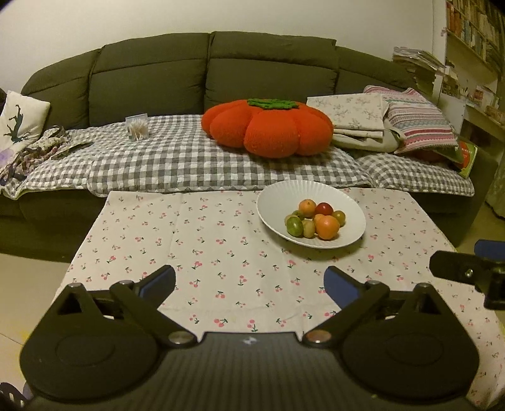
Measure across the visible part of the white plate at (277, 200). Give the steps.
True size ≈ 21.0 cm
Opposite edges: (257, 198), (365, 229)
Size in pixels = √((365 - 257)² + (229 - 198)²) = 112 px
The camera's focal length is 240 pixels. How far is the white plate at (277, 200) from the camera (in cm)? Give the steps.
Distance from the camera = focal length · true size / size in pixels = 240 · 21.0 / 112 = 45.0 cm
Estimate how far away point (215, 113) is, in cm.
58.0
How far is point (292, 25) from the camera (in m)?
0.93
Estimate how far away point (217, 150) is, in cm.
56.6
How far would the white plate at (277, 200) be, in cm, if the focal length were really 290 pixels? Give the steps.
Distance from the camera = focal length · true size / size in pixels = 290 · 21.0 / 112 = 54.4 cm
